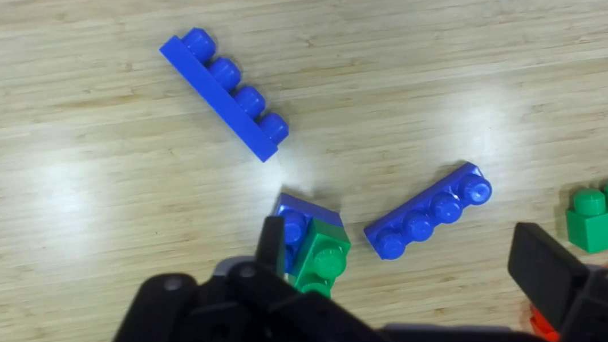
Q1. What size is the blue strip at pixel <429, 210> along its longest edge?
A1. 4.8 inches

Q2. Quick check: the blue strip at pixel <429, 210> wider than 2 inches? Answer yes or no.
A2. No

Q3. For this image, determine the depth of the blue strip at pixel <429, 210>.
A3. 15.9 inches

Q4. Please tell me the depth of the green block at pixel <320, 249> as seen from the camera.
A4. 13.6 inches

